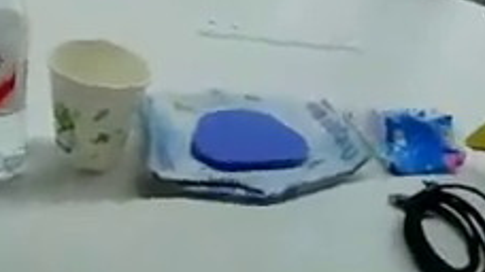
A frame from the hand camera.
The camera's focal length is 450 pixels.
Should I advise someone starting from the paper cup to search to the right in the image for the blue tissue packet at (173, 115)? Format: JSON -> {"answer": "yes"}
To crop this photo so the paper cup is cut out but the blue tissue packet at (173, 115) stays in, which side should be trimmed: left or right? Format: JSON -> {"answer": "left"}
